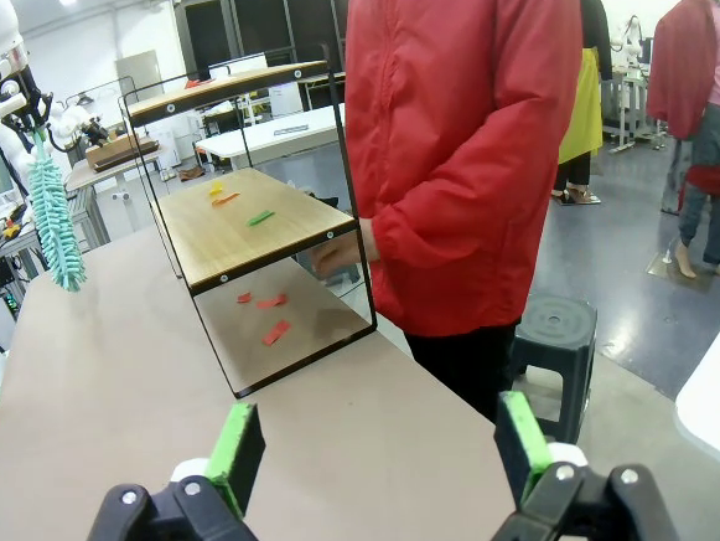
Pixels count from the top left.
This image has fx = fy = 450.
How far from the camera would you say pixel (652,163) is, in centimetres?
Roughly 323.4 centimetres.
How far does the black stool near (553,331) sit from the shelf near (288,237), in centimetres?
Roughly 92.3 centimetres.
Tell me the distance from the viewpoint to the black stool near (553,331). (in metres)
Roughly 1.151 metres.
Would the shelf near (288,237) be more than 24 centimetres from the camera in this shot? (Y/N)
Y.
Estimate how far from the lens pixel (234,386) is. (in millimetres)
Roughly 532 millimetres.
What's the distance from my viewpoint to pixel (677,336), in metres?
Roughly 1.476 metres.
